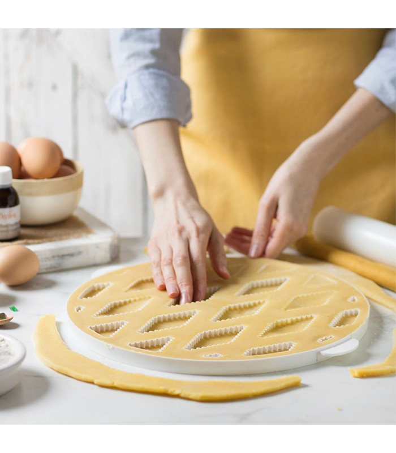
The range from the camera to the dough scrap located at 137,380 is 884 millimetres.
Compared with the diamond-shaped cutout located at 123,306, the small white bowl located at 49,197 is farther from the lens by 170 millimetres.
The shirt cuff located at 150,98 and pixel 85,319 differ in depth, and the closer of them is pixel 85,319.
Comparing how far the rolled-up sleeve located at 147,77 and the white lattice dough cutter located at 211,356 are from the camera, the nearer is the white lattice dough cutter.
